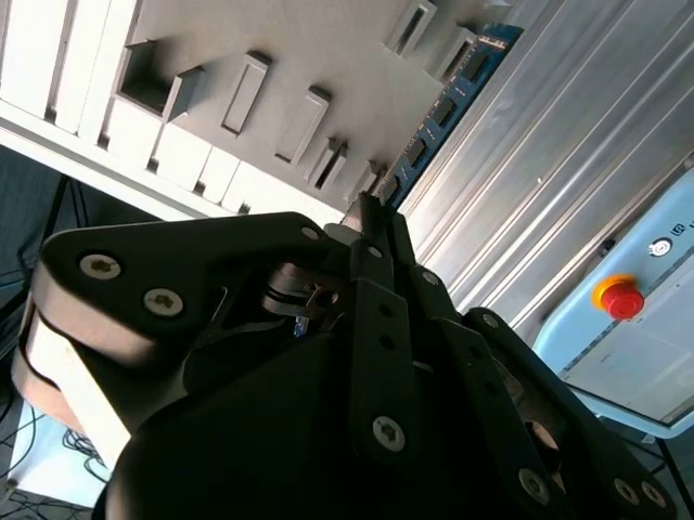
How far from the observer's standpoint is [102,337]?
7.0 centimetres

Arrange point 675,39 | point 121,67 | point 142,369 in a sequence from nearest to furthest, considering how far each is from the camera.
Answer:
point 142,369
point 121,67
point 675,39

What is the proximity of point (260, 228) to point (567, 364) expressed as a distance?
1.265 ft

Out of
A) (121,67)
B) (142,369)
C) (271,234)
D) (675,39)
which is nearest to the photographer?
(142,369)

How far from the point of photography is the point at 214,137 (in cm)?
32.3

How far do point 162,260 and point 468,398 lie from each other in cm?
6.5

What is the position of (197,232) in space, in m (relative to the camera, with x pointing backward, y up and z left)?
(-0.096, 0.005, 0.033)

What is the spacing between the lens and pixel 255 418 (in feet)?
0.216

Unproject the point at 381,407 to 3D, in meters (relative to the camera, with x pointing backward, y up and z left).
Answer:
(-0.072, -0.025, -0.006)

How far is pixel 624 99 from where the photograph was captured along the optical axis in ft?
1.025

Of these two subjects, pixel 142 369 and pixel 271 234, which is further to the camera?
pixel 271 234

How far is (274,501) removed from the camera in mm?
57

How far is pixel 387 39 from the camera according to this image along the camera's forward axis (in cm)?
28.7

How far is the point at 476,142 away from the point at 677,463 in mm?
2272

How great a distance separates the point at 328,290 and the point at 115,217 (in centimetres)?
133.6

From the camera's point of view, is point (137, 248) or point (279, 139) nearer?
point (137, 248)

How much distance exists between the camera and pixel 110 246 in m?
0.081

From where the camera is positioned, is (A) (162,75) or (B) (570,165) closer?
(A) (162,75)

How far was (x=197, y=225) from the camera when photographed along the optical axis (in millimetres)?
98

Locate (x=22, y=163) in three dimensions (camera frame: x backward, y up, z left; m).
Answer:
(-1.165, 0.258, 0.888)

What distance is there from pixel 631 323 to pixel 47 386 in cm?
43.1

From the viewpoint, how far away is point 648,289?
1.170ft

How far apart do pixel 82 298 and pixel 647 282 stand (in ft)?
1.336
